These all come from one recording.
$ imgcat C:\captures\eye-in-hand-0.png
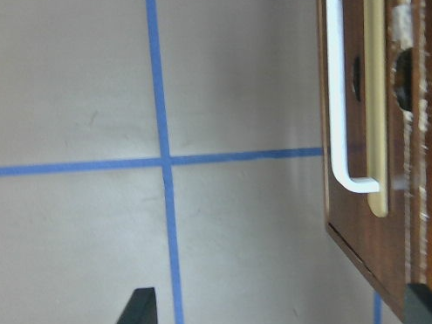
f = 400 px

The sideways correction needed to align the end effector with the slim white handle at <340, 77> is 55 millimeters right.
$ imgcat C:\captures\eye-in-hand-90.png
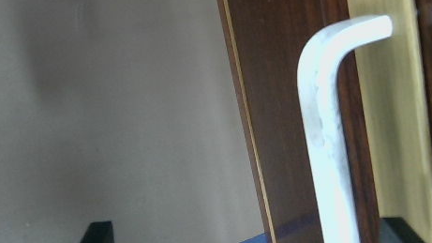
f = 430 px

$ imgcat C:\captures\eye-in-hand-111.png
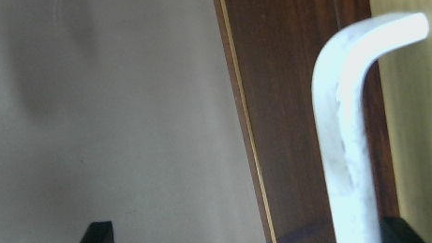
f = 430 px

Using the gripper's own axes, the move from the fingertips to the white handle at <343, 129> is 23 millimeters right, 48 millimeters up and 41 millimeters back.
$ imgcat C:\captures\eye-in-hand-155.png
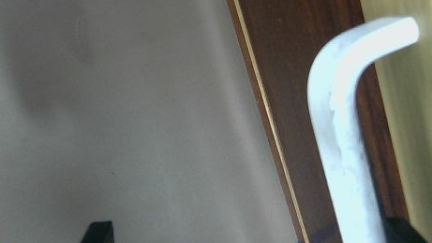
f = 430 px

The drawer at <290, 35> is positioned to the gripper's right.
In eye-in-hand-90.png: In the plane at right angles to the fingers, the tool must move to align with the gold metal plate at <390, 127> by 52 millimeters right and 38 millimeters up.
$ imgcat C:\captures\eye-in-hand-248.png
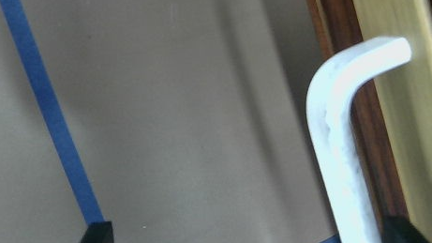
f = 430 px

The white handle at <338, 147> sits 48 millimeters from the gripper's fingertips.
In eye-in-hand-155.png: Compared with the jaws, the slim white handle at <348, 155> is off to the right.
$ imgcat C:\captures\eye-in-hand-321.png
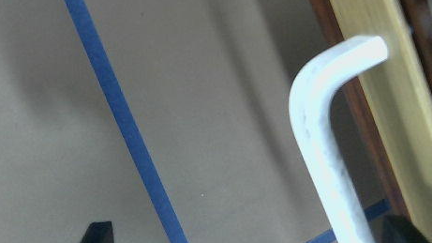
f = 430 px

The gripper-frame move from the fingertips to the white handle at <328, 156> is 27 millimeters right, 31 millimeters up and 12 millimeters back.
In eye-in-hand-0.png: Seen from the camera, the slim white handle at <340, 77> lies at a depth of 294 millimeters.
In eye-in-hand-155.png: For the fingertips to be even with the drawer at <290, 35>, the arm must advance 51 millimeters.
